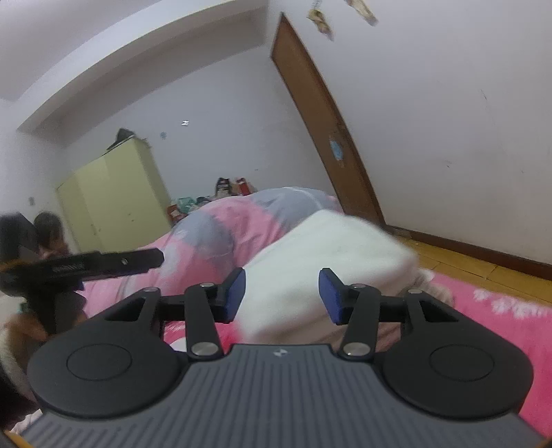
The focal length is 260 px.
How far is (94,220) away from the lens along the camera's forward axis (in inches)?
78.03

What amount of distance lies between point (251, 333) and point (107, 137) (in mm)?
3103

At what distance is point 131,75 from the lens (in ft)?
7.75

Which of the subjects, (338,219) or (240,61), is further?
(240,61)

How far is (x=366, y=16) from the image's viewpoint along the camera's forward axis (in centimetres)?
96.9

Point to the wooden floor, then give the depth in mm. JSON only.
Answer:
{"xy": [466, 262], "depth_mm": 1153}

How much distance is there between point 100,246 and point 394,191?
2.58 meters

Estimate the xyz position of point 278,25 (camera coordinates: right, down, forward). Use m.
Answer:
(-0.029, -1.705, 1.861)

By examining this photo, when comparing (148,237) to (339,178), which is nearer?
(148,237)

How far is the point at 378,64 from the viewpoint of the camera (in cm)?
115.1

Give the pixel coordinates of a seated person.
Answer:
(48, 234)

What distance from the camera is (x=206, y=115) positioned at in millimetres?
2546

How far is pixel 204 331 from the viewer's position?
0.208 feet

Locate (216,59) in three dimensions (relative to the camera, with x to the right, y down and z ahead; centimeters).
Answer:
(-74.5, -177.8, 250.5)

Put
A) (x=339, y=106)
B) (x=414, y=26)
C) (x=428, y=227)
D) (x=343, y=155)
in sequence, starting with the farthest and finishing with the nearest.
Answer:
(x=343, y=155), (x=339, y=106), (x=428, y=227), (x=414, y=26)

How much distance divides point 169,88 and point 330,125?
1862 mm

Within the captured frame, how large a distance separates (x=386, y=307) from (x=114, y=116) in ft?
10.75

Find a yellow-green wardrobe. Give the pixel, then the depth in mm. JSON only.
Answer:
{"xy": [114, 203], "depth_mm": 2036}

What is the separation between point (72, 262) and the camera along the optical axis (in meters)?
0.14

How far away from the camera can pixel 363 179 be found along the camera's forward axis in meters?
1.99
